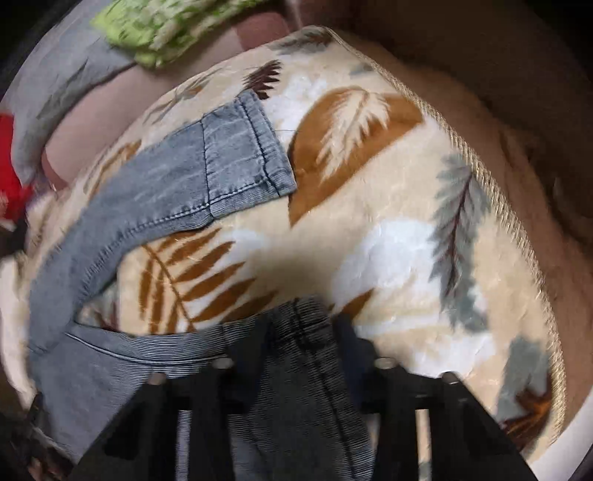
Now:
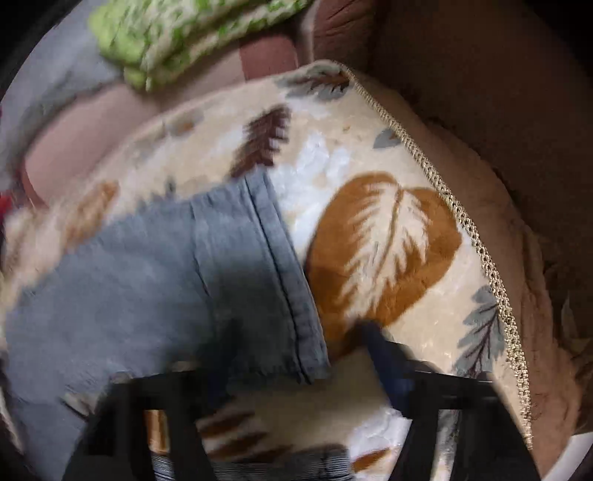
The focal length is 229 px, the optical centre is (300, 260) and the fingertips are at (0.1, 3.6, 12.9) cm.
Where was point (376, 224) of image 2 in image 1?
[344, 111]
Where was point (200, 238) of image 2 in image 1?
[207, 136]
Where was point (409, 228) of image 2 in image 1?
[372, 109]
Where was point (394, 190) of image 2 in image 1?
[361, 93]
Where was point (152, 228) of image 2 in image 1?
[173, 142]
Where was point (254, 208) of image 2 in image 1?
[244, 111]
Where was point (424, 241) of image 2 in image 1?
[386, 116]
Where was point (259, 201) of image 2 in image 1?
[248, 106]
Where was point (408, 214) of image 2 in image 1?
[372, 103]
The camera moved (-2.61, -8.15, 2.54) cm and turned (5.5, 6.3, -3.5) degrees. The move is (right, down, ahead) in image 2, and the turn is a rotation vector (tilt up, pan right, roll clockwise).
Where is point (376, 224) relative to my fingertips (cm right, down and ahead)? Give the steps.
In image 1: (344, 111)
Lens distortion: too large to triangulate
Depth by eye ≈ 14.8 cm
Right of the camera ≈ 5.2 cm
Down from the camera ≈ -2.5 cm
Offset = (right, down, depth) - fingertips = (5.2, -2.5, 14.8) - (0.1, 3.6, 12.9) = (5.1, -6.1, 1.9) cm
Is that point where the fingertips would close? no
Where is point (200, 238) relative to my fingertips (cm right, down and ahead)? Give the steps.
In image 1: (207, 136)
Lens distortion: too large to triangulate
Depth by eye ≈ 15.5 cm
Right of the camera ≈ -7.3 cm
Down from the camera ≈ -1.6 cm
Offset = (right, down, depth) - fingertips = (-7.3, -1.6, 15.5) - (0.1, 3.6, 12.9) = (-7.4, -5.2, 2.6) cm
Is that point where the fingertips would close? no
